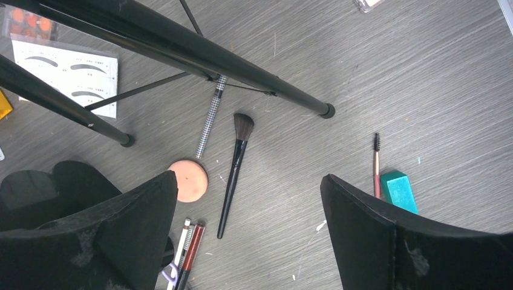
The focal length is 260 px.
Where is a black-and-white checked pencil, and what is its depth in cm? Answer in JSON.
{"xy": [210, 118], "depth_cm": 33.8}
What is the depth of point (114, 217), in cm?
8.3
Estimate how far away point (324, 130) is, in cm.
33.1
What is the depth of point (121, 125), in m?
0.36
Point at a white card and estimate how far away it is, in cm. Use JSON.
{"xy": [66, 75], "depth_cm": 35.7}
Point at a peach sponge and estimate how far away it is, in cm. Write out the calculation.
Pixel: (189, 180)
Opposite edges: (184, 159), (196, 200)
Apparent size = √((196 - 184)² + (200 - 159)²) = 43 px
Real size ≈ 5.8 cm
Distance = focal length × real size / apparent size = 260 × 5.8 / 43 = 35.1 cm
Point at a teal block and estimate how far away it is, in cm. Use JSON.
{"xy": [399, 190], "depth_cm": 30.6}
